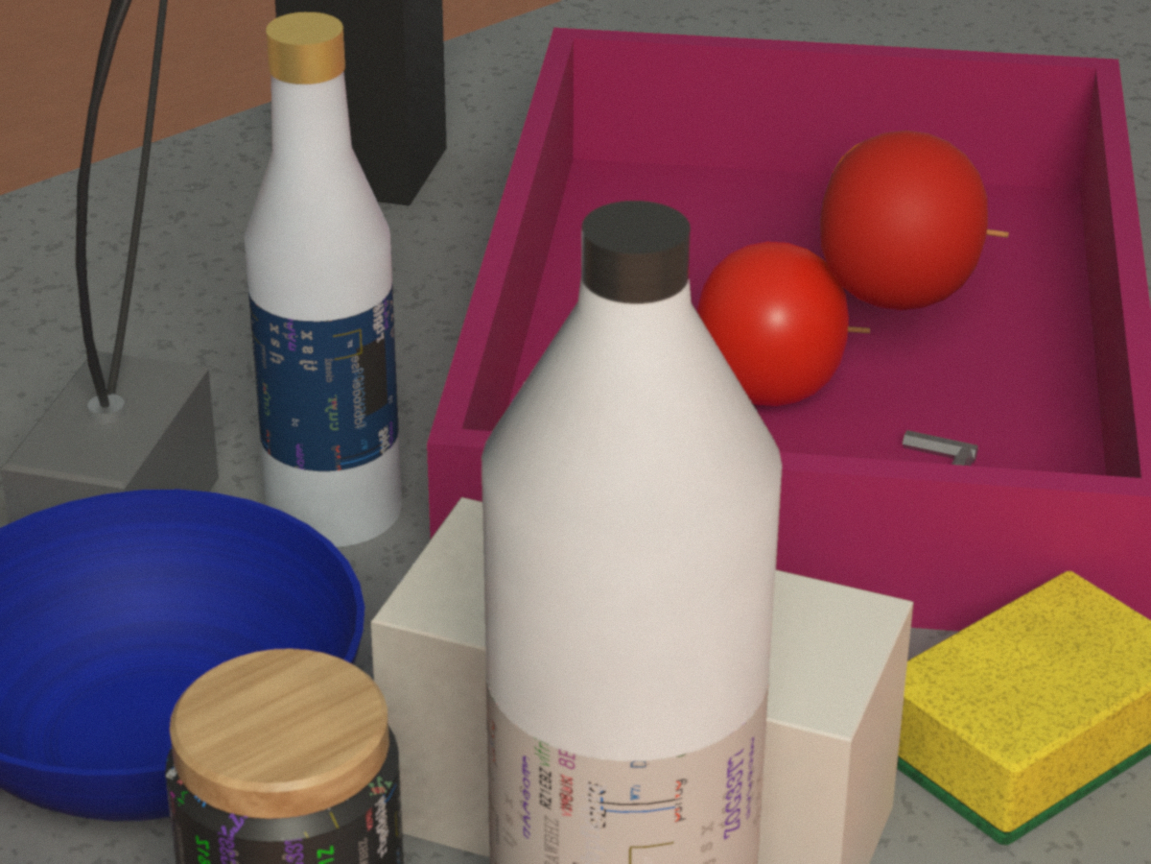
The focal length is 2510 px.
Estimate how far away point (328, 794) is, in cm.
79.5
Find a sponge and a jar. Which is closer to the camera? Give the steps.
Sponge: pixel (1029, 708), depth ≈ 94.0 cm
Jar: pixel (284, 765), depth ≈ 79.5 cm
Depths: 79.5 < 94.0
Closer to the camera: jar
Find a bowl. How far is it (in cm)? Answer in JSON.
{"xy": [145, 632], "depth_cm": 101.9}
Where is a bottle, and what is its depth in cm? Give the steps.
Position in the image: (628, 575)
Edge pixels: (483, 532), (777, 532)
Size in pixels = 777 - 483 = 294 px
Real size ≈ 8.5 cm
Distance = focal length · real size / size in pixels = 2510 · 8.5 / 294 = 72.6 cm
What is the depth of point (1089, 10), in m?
1.548
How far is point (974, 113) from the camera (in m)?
1.334
